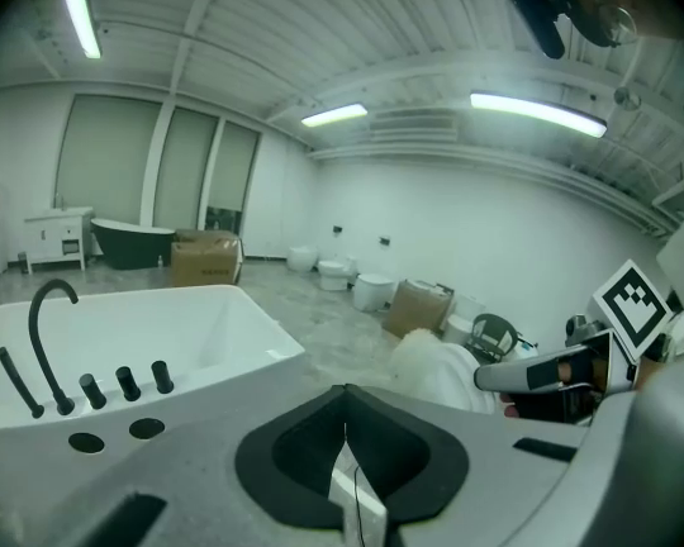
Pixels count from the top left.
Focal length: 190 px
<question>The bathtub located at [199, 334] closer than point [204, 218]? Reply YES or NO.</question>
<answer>YES</answer>
